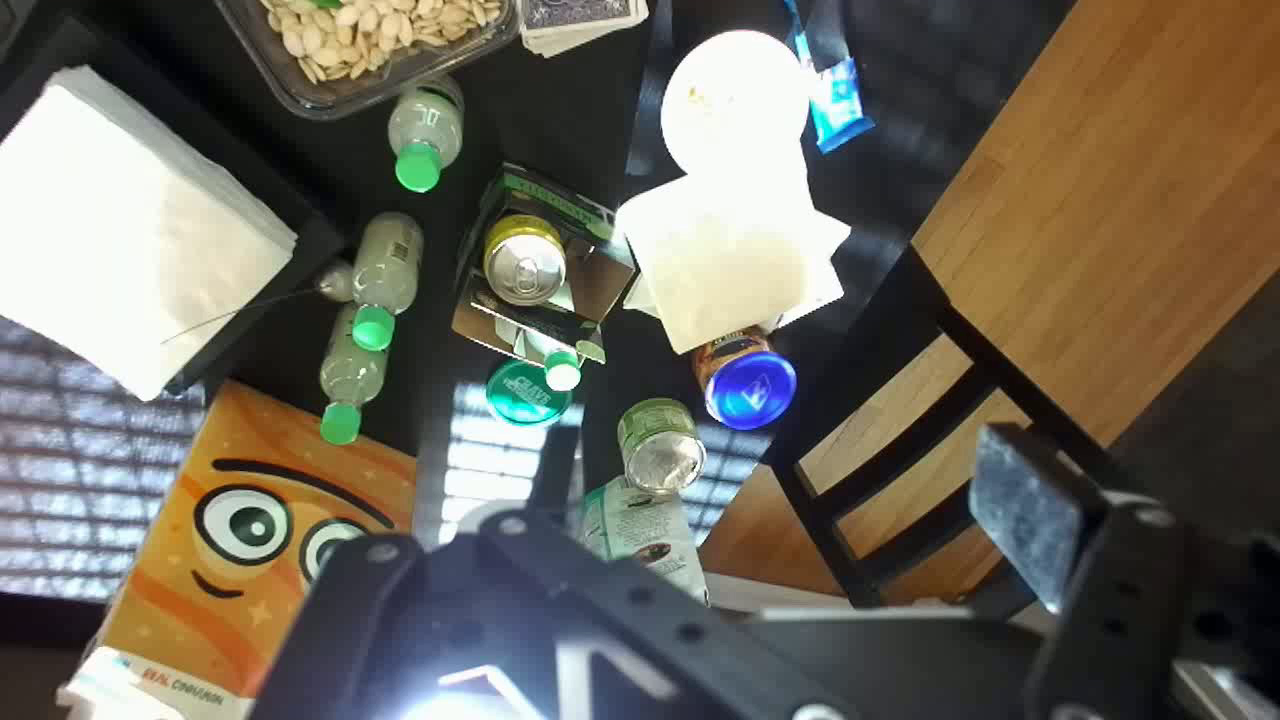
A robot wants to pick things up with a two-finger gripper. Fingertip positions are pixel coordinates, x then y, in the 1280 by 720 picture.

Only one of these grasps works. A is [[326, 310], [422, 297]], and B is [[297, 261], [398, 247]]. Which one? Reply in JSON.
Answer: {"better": "A", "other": "misses"}

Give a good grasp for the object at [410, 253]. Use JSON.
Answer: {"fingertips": [[344, 296], [412, 312]]}

